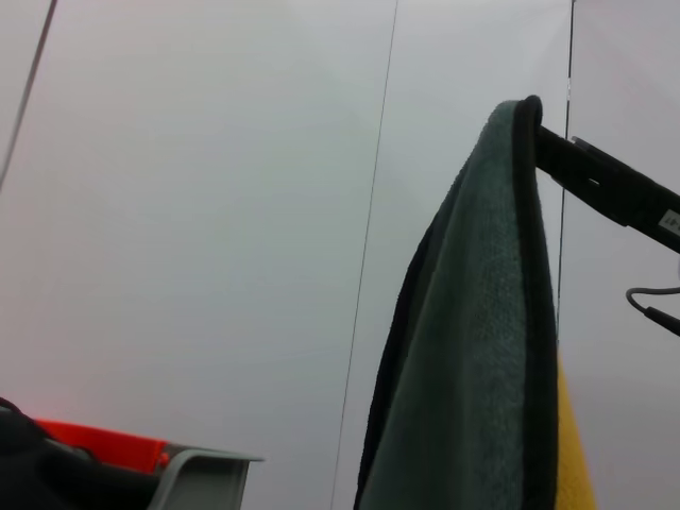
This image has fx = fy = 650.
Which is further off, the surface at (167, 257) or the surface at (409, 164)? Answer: surface at (409, 164)
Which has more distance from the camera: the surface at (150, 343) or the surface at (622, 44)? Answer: surface at (622, 44)
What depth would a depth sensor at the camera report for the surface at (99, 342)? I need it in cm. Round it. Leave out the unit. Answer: 54
